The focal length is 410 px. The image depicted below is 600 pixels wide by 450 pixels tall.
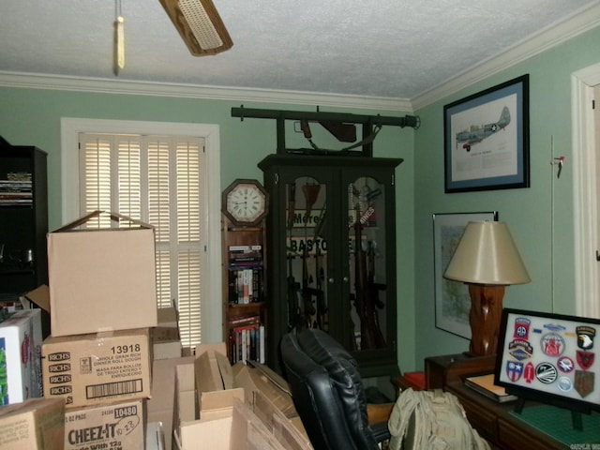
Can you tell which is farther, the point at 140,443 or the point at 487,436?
the point at 487,436

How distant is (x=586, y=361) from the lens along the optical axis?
153cm

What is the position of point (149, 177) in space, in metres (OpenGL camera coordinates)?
(-1.07, 0.34, -2.92)

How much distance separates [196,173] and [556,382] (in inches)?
97.4

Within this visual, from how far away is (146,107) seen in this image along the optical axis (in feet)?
9.49

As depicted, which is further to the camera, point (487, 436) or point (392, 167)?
point (392, 167)

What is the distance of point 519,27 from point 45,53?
2.59 meters

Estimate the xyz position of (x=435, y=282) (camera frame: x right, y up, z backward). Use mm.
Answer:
(1039, -442, -3139)

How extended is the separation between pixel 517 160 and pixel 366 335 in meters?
1.54

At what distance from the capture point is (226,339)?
288 cm

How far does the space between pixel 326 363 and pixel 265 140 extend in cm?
217

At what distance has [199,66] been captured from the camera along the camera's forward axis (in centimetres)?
255

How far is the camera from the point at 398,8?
6.12ft

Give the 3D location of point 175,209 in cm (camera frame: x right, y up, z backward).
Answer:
(-90, 11, -297)

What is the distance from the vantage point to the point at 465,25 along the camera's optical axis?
6.72 ft

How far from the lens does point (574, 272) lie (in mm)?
2025

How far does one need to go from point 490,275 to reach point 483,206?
0.75 metres

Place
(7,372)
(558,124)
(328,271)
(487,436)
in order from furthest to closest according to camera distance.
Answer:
(328,271) > (558,124) > (487,436) > (7,372)

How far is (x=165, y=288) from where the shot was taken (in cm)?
294

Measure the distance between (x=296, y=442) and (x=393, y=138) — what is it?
2684 millimetres

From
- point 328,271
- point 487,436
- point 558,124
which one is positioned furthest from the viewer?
point 328,271

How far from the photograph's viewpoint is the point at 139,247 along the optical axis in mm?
1414

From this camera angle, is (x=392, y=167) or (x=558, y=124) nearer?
(x=558, y=124)
